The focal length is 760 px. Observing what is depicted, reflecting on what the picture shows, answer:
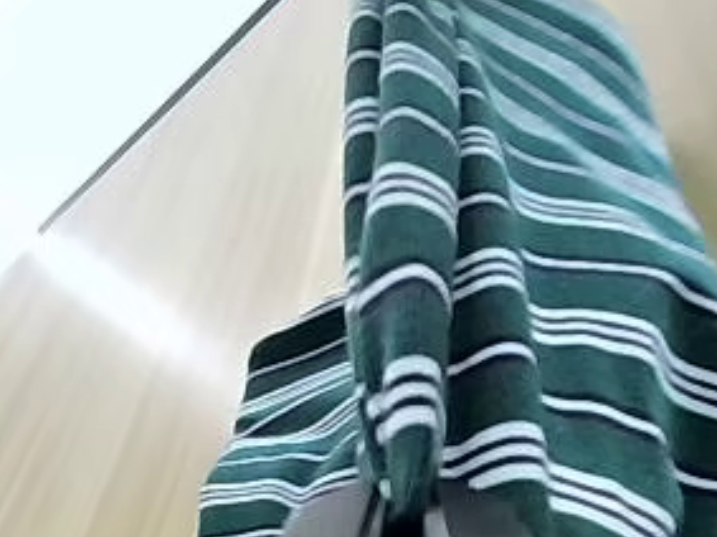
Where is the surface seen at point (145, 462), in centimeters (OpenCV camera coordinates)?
(-9.7, 8.8, 34.3)

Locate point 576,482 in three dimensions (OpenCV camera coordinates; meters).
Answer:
(0.036, 0.035, 0.122)

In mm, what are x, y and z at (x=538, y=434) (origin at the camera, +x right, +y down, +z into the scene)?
(24, 22, 100)

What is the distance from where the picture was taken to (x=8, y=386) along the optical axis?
567 mm

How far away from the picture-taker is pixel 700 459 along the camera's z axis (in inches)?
5.23

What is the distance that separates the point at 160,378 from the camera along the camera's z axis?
0.395 m

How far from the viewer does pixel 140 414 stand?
1.257ft

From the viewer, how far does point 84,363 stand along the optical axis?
0.485 metres

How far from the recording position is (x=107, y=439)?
38.9 centimetres

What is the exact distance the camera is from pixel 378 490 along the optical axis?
8.4 centimetres

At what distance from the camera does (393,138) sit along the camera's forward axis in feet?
0.391

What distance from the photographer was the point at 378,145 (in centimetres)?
12.0
